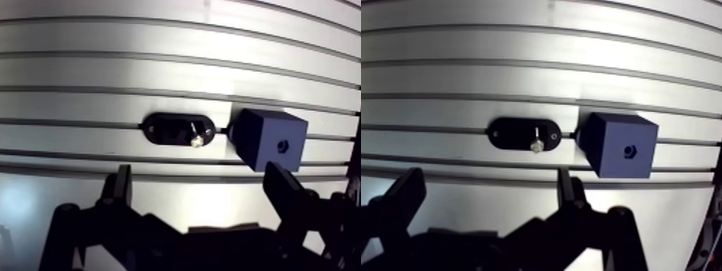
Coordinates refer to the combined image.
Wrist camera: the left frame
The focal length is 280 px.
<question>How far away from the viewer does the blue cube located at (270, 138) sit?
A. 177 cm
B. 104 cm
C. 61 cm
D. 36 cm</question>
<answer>D</answer>
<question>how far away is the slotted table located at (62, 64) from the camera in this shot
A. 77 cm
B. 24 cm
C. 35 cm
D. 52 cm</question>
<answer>C</answer>
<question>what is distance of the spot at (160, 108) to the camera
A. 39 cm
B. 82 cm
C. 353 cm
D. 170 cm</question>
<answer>A</answer>
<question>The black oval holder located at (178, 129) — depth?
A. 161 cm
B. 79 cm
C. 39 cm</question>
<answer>C</answer>
